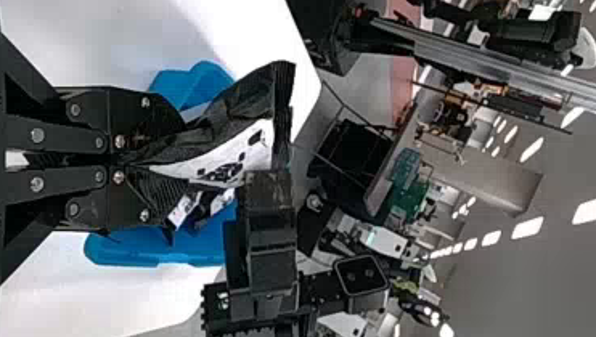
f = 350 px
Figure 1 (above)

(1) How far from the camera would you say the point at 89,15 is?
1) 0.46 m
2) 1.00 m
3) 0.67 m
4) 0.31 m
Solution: 4
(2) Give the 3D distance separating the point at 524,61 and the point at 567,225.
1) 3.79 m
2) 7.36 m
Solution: 1
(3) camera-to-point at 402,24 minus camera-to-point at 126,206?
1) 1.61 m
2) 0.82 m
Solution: 1
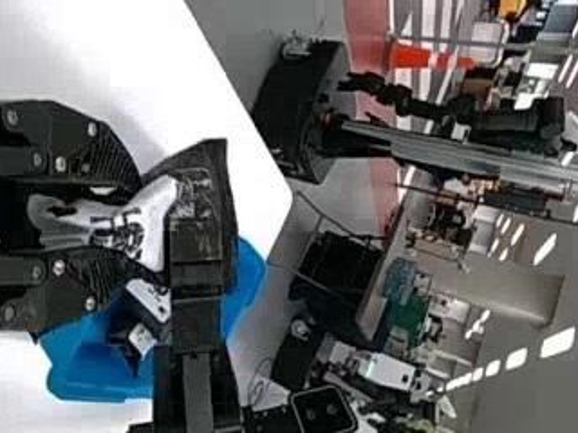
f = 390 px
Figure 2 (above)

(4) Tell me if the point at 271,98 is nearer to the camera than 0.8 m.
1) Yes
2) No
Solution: 2
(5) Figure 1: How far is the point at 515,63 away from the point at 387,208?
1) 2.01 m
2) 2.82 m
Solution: 1
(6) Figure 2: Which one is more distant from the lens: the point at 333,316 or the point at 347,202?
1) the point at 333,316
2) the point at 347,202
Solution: 2
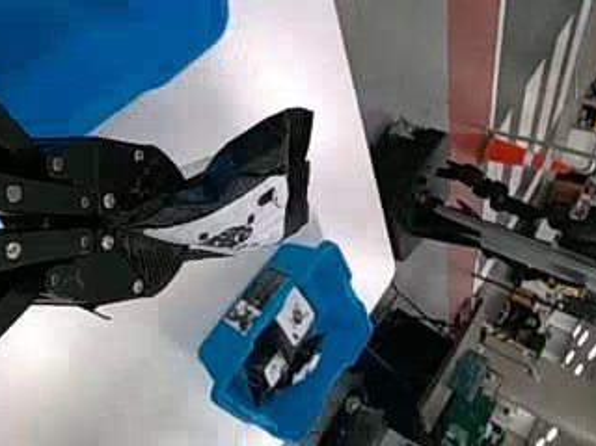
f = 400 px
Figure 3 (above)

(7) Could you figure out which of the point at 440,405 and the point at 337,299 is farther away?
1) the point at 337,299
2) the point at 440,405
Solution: 2
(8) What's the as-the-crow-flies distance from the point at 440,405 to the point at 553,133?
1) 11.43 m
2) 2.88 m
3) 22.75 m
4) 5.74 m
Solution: 4
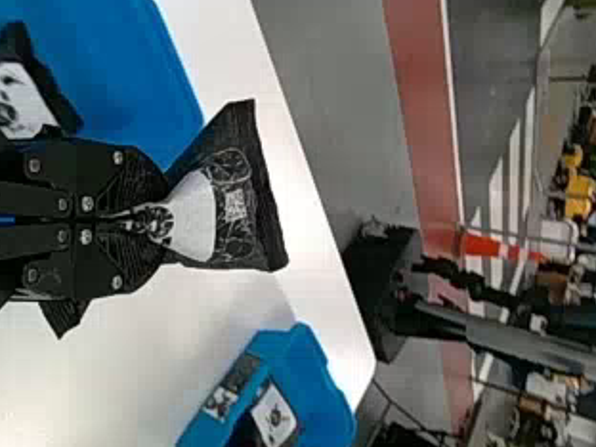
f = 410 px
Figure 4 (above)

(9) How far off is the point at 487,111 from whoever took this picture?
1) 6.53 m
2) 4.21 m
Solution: 2
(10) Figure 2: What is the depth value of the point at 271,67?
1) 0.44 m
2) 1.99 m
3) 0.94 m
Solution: 2
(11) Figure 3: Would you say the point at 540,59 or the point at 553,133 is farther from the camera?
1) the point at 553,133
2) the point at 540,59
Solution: 1
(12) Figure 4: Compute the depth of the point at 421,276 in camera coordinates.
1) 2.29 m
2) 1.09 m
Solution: 1
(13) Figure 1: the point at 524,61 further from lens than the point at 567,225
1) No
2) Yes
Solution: 1
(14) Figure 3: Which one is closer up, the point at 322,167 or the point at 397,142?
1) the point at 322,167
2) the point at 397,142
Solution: 1
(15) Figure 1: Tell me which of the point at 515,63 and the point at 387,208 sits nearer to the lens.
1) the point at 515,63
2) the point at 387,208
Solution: 1
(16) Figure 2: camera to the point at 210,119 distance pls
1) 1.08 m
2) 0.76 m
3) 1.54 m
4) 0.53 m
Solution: 4
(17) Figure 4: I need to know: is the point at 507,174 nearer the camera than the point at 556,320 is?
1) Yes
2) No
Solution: 2
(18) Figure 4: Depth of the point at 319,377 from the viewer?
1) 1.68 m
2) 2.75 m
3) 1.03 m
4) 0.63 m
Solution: 4
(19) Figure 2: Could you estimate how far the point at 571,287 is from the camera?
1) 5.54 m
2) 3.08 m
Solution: 1
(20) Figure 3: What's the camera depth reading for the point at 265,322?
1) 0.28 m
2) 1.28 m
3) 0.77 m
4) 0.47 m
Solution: 4
